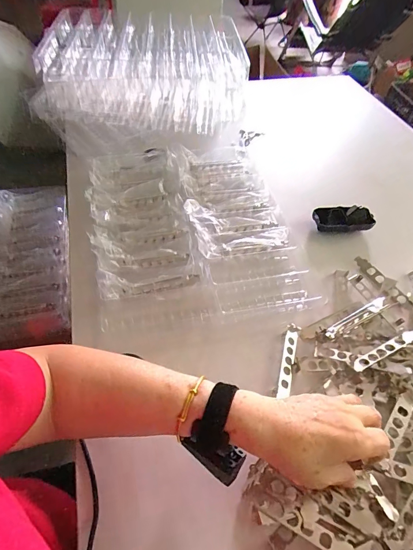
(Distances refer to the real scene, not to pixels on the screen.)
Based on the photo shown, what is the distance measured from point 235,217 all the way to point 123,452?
408mm

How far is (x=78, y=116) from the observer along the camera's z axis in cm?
78.1

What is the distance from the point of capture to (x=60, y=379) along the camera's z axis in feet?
1.020

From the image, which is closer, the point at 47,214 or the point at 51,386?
the point at 51,386

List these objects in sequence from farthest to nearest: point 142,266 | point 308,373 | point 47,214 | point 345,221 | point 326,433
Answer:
1. point 47,214
2. point 345,221
3. point 142,266
4. point 308,373
5. point 326,433

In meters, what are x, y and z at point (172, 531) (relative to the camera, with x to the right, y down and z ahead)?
(-0.035, 0.265, 0.343)

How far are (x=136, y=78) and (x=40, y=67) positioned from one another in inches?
7.64

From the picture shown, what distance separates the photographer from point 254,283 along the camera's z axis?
53.4cm

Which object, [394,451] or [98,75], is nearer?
[394,451]

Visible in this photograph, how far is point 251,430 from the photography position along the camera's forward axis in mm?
294

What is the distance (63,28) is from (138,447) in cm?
89.4

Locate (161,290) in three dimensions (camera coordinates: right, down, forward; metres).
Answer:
(-0.069, 0.023, 0.508)

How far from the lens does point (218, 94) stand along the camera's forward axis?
0.774 m

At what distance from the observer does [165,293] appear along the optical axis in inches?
20.04

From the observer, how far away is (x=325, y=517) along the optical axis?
0.341 meters

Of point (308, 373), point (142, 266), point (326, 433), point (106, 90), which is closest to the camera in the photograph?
point (326, 433)

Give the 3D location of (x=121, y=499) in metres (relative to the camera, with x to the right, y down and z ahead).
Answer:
(-0.089, 0.236, 0.350)

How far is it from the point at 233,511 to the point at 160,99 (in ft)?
2.561

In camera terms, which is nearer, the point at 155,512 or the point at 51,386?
the point at 51,386

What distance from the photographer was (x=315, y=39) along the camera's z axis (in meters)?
2.074

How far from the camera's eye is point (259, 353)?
47.8 centimetres

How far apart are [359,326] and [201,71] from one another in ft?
2.068

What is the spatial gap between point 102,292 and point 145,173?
311mm
